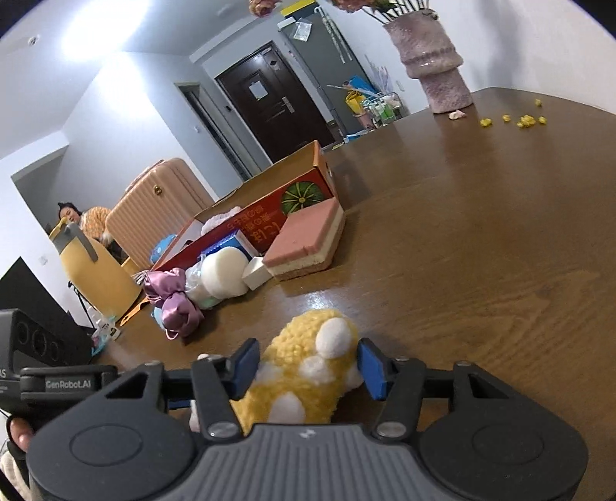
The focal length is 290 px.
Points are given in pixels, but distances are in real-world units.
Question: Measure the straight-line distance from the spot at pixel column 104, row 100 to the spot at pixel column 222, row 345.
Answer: 350.7 cm

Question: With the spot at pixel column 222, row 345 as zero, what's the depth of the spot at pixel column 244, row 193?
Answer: 29.2 cm

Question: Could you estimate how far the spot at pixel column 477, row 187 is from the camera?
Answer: 25.3 cm

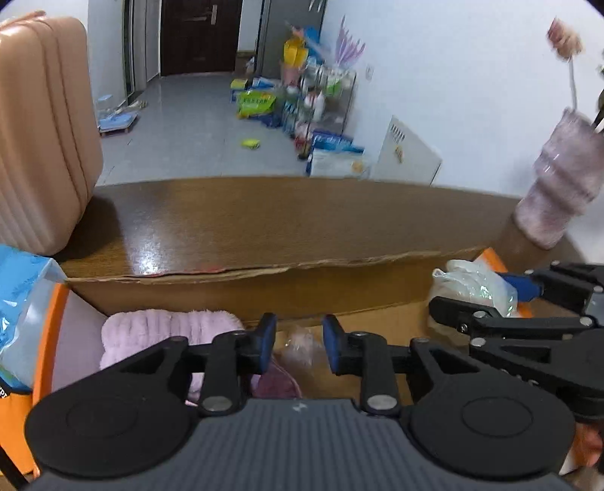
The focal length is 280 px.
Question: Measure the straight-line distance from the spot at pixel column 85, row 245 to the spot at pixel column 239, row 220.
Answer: 17.2 cm

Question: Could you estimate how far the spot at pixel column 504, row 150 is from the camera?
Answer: 63.3 cm

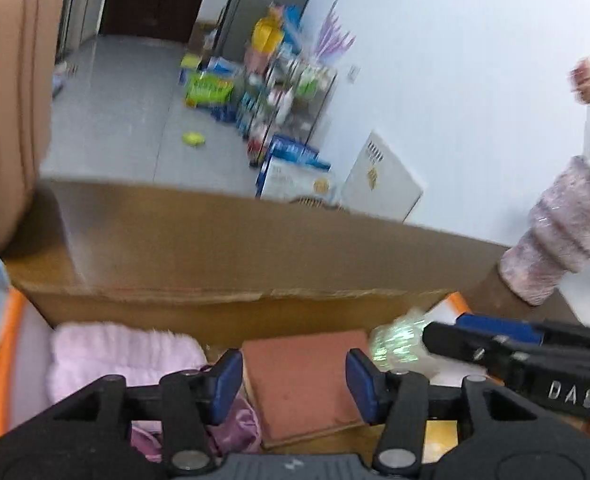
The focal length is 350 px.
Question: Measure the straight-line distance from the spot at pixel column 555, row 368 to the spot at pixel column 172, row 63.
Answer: 363.3 cm

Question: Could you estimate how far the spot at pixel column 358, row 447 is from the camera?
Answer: 21.4 cm

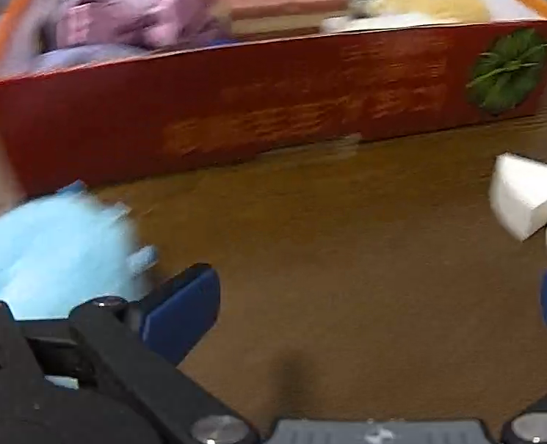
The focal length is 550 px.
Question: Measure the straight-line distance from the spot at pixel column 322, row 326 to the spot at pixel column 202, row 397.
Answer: 14.4 cm

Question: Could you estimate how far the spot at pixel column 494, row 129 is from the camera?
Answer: 31.2 cm

